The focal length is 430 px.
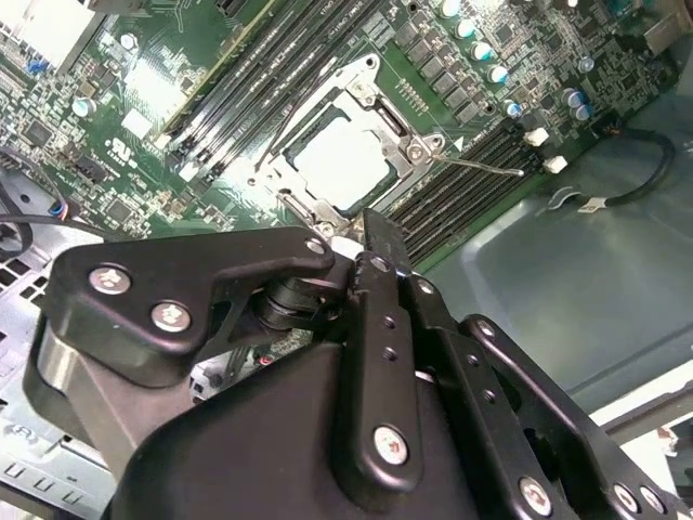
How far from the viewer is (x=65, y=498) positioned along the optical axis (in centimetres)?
27.3

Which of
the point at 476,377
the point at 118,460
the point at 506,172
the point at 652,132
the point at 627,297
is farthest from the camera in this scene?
the point at 506,172

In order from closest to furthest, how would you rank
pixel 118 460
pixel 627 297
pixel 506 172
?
1. pixel 118 460
2. pixel 627 297
3. pixel 506 172

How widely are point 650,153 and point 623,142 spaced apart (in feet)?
0.076

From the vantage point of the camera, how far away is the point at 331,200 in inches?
10.07

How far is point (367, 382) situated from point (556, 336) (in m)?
0.143

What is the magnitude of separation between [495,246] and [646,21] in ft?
0.435

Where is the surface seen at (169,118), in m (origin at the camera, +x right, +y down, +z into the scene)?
(-0.099, -0.078, 0.240)

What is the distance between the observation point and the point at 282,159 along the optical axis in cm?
24.6

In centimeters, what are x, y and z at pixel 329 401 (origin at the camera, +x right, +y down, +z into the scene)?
(-0.3, 2.5, 7.5)

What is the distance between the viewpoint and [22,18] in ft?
0.686

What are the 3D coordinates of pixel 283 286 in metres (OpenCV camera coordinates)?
(-0.016, 0.007, 0.108)

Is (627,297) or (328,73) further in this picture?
(328,73)

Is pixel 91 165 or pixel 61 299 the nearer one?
pixel 61 299

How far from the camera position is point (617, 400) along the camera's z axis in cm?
13.6

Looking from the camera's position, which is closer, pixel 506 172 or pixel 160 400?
pixel 160 400

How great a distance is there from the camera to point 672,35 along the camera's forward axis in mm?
196

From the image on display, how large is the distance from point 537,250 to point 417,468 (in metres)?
0.196

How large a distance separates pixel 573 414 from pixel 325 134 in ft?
0.606

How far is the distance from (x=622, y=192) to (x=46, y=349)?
0.237 meters

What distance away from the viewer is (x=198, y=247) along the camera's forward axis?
89mm

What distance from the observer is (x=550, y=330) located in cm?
18.9

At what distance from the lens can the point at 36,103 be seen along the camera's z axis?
0.236 metres
